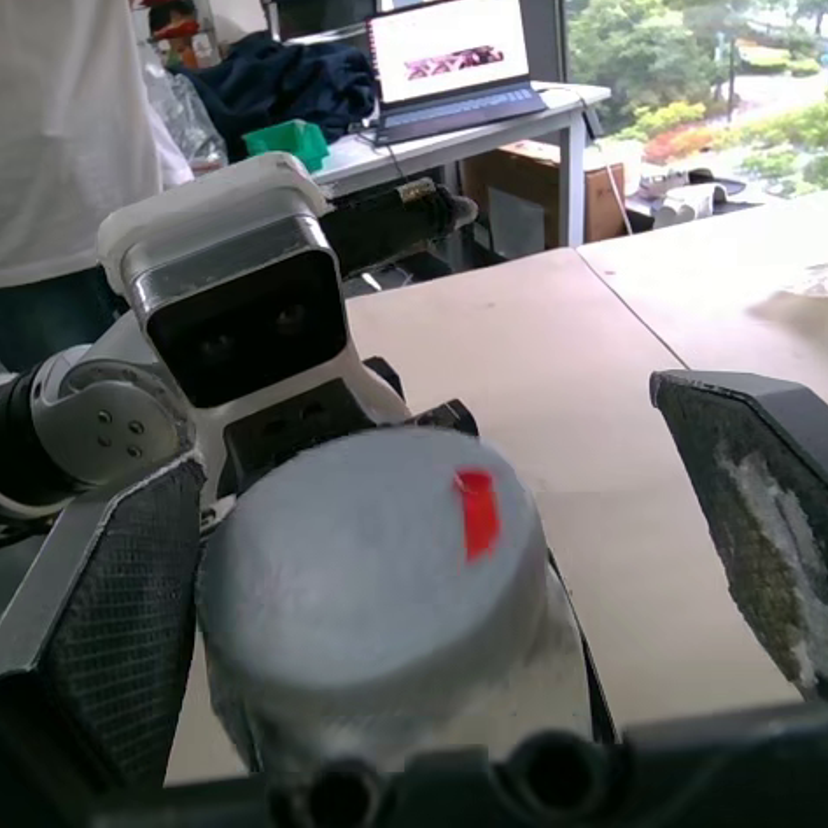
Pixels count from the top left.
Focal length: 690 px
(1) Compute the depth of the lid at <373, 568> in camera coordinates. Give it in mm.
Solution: roughly 85 mm
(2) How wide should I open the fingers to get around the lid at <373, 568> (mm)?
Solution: roughly 46 mm
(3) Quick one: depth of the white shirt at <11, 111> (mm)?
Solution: roughly 918 mm
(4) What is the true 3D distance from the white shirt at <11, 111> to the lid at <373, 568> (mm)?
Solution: roughly 1048 mm
